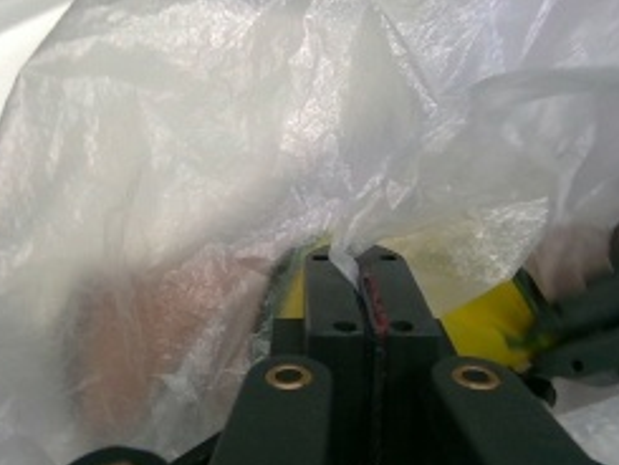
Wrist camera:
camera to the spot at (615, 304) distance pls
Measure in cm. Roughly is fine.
12 centimetres.
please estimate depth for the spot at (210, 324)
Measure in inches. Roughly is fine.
6 inches.
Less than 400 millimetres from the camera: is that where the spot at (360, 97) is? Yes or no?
Yes.
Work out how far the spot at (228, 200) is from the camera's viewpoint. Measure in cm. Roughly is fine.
16 centimetres.
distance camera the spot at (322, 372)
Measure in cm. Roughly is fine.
7 centimetres.
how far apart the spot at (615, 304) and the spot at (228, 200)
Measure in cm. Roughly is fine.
10 centimetres.
